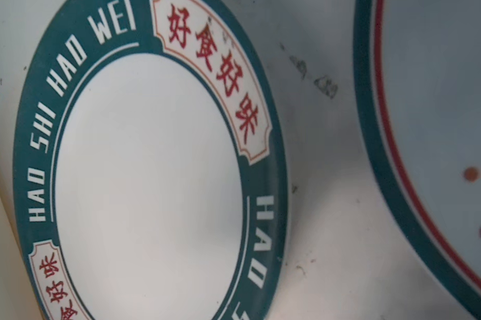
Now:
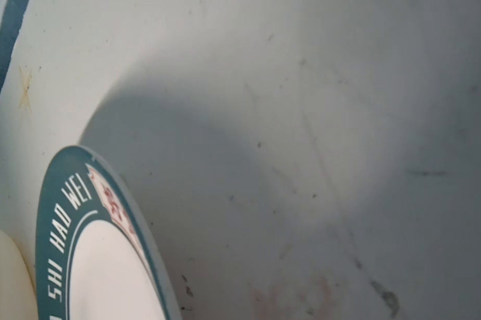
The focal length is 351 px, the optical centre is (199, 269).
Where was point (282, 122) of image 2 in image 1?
out of view
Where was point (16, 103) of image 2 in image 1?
out of view
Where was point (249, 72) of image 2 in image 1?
out of view
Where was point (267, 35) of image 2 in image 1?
out of view
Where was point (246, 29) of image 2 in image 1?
out of view
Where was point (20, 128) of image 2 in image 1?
out of view
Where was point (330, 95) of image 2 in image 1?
out of view
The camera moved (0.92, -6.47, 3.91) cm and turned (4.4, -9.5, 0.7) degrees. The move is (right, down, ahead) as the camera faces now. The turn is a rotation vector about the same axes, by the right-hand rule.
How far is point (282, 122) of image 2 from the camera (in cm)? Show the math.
Match in image 1: out of view, so can't triangulate
Estimated depth ≈ 9.8 cm
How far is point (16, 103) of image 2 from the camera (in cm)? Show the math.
Match in image 1: out of view, so can't triangulate
Estimated depth ≈ 25.1 cm
